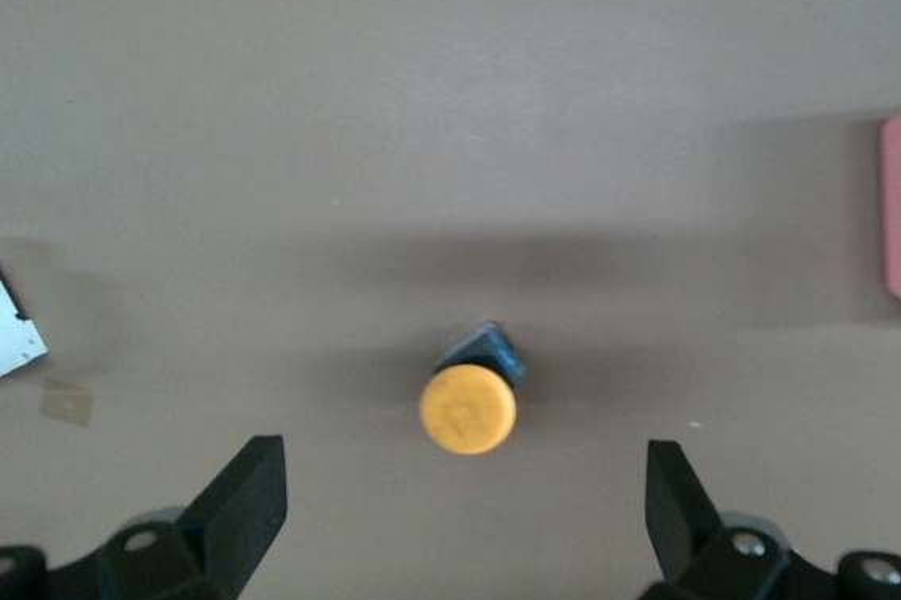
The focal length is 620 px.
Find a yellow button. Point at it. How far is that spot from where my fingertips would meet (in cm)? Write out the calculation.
Where the fingertips would meet: pixel (472, 456), depth ~ 16.4 cm
Yellow button: pixel (467, 405), depth ~ 25.4 cm
Ahead = object depth - fingertip depth = 25.4 - 16.4 = 9.0 cm
Right of the fingertips ~ -0.8 cm
Down from the fingertips ~ 1.2 cm
Total distance = sqrt(ahead**2 + right**2 + down**2) = sqrt(9.0**2 + (-0.8)**2 + 1.2**2) = 9.1 cm
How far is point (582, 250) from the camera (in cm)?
32.9
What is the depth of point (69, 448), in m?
0.348
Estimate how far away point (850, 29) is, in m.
0.313
